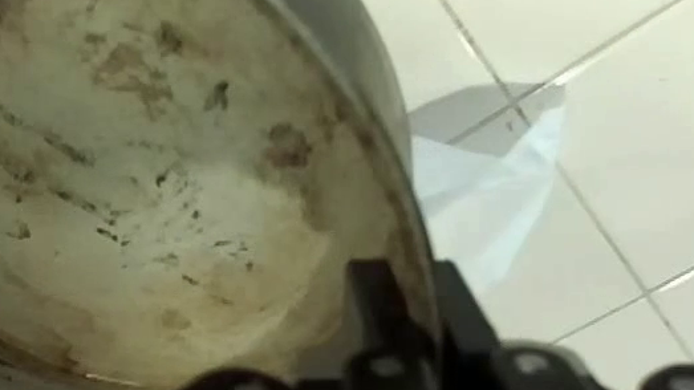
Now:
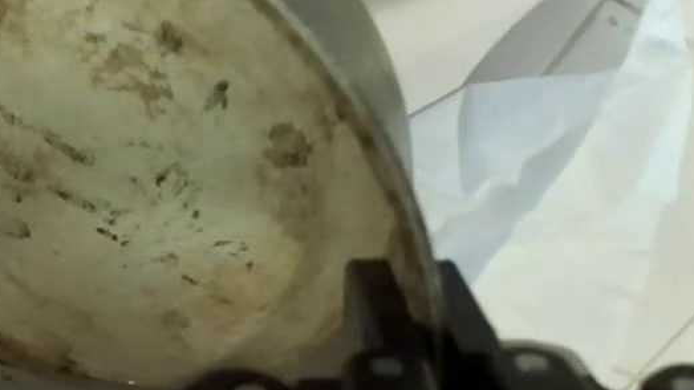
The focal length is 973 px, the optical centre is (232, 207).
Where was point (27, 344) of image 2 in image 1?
moved
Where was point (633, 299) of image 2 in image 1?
hidden
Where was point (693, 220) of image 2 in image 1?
[508, 301]
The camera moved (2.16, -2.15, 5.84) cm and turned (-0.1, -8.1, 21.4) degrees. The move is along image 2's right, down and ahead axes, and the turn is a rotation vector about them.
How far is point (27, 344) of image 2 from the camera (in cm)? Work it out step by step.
Match in image 1: it moved, so can't triangulate
Estimated depth: about 22.9 cm
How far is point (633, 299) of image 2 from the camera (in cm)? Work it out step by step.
Match in image 1: hidden, so can't triangulate
Estimated depth: about 34.2 cm
